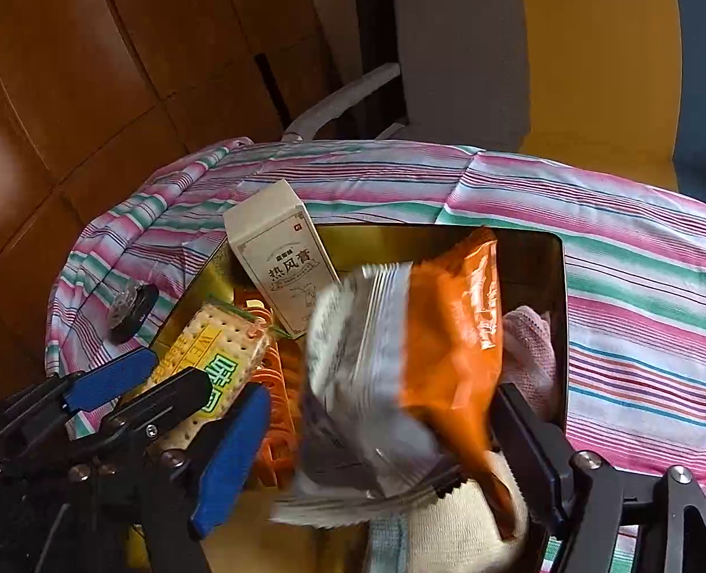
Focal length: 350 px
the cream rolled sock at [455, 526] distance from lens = 10 cm
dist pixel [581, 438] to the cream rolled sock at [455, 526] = 10 cm
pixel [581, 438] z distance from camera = 15 cm
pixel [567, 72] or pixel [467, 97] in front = pixel [567, 72]
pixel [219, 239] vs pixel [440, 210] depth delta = 10 cm
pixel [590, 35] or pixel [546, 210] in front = pixel [546, 210]
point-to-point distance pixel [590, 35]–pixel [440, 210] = 66 cm
